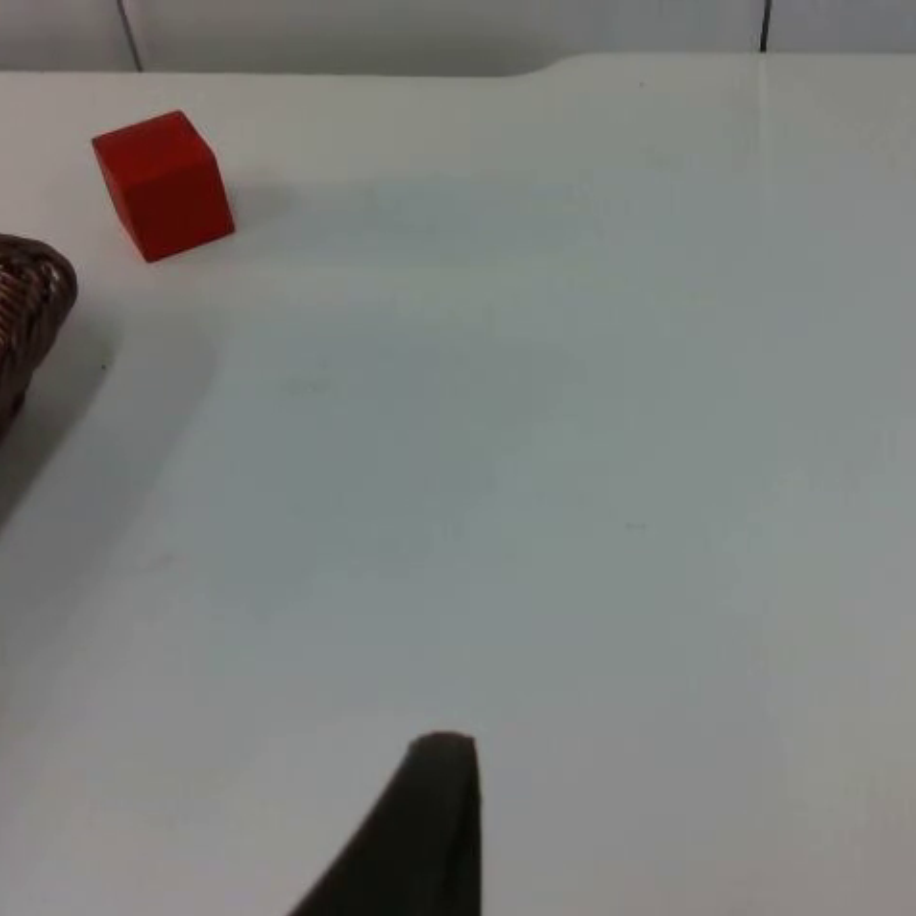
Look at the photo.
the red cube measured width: 2.1 inches.
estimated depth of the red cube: 22.9 inches.
